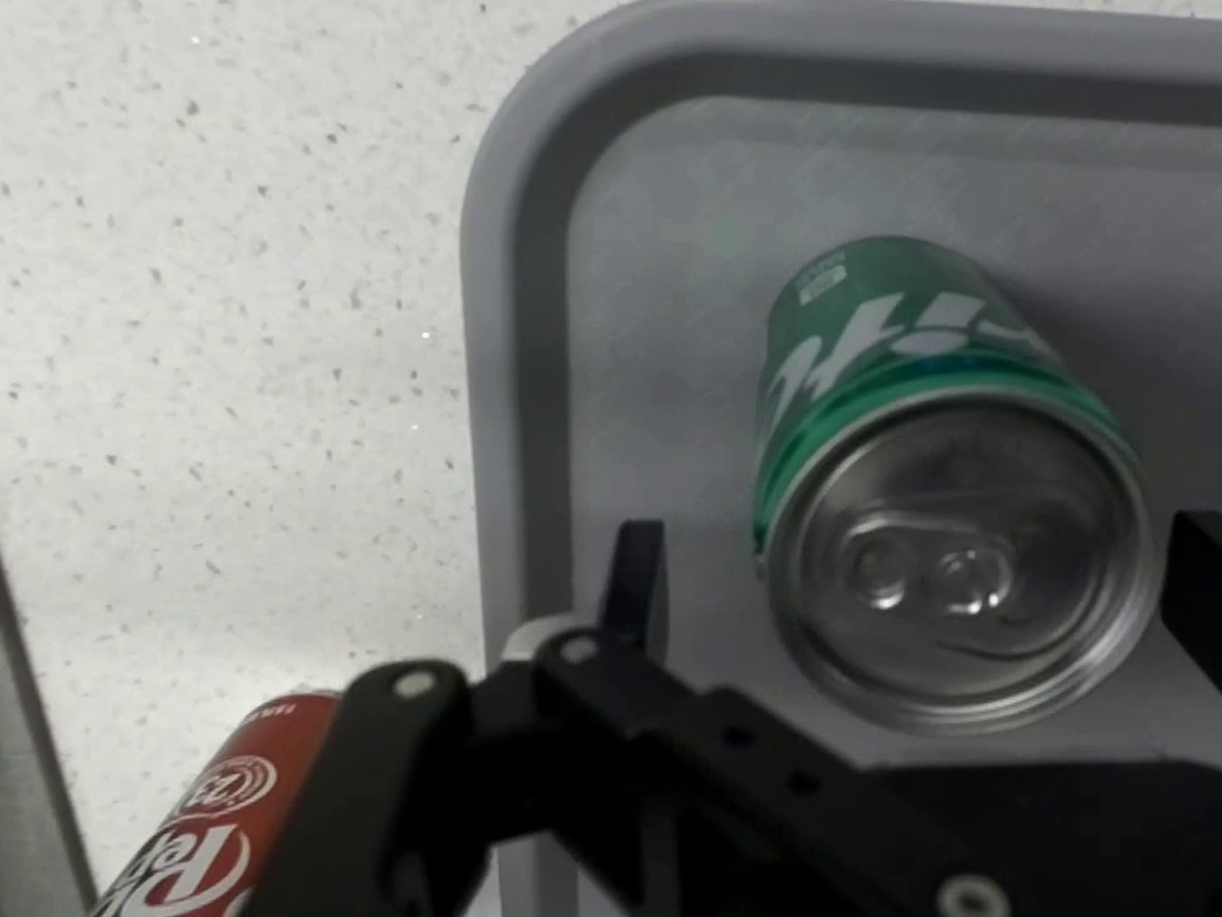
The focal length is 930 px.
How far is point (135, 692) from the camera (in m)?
0.272
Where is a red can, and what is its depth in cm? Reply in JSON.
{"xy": [187, 876], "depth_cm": 20.6}
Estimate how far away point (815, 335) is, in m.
0.157
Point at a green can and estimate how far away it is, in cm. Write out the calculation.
Location: (956, 539)
Opposite edges: (753, 530), (1124, 434)
Size in pixels = sqrt((1124 - 753)**2 + (530 - 434)**2) = 383 px
True size ~ 5.1 cm
Distance = focal length * true size / size in pixels = 930 * 5.1 / 383 = 12.4 cm
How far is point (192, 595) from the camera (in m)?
0.258
